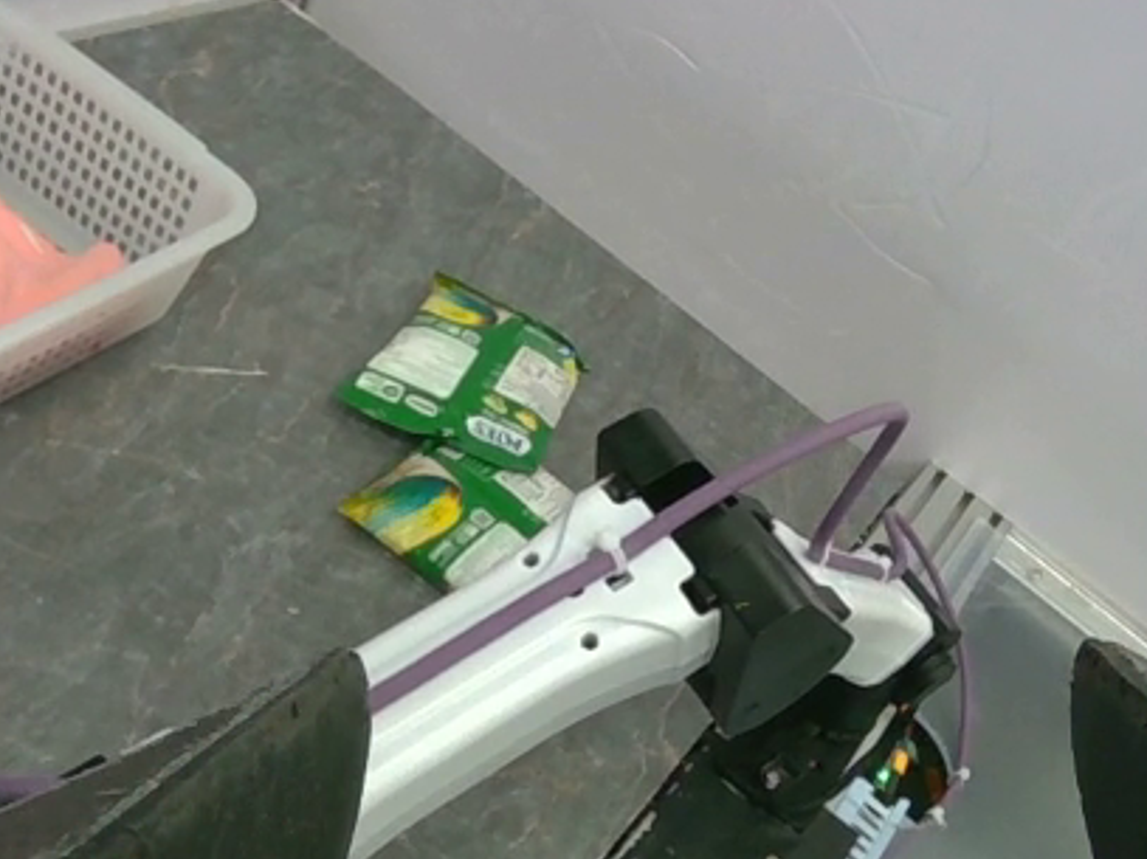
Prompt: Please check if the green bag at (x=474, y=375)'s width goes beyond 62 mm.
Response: Yes.

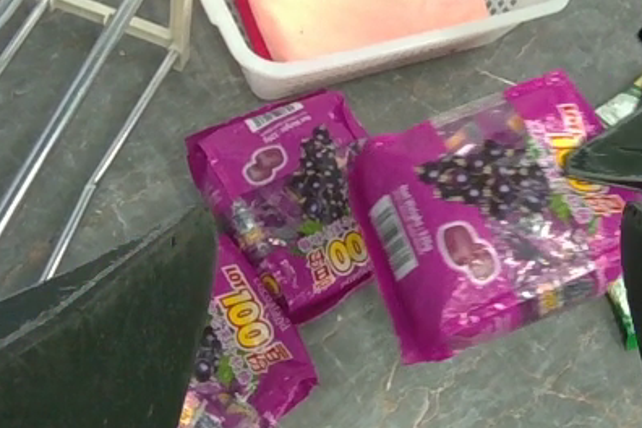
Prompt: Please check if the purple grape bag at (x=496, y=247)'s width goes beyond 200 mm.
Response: No.

